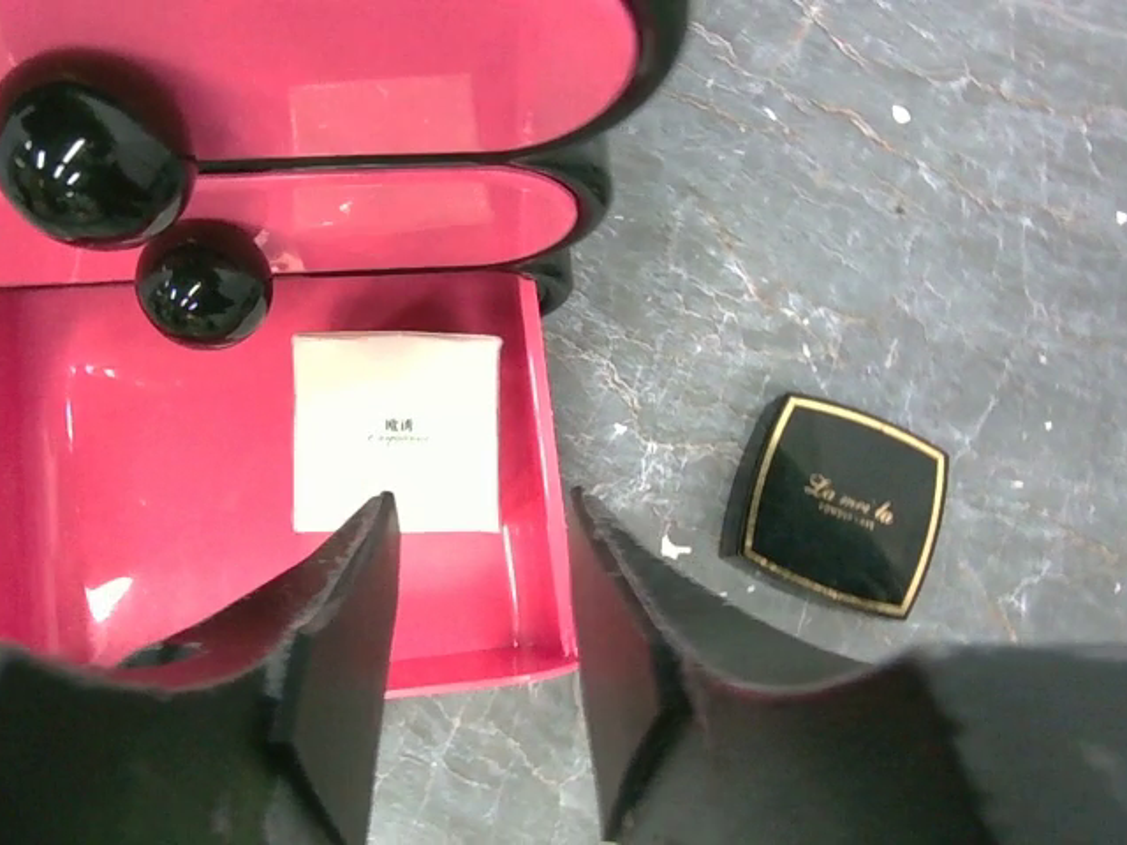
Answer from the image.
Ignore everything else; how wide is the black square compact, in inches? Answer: 2.7 inches.
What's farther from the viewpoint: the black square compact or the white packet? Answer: The black square compact.
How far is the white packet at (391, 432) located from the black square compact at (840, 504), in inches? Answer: 6.0 inches.
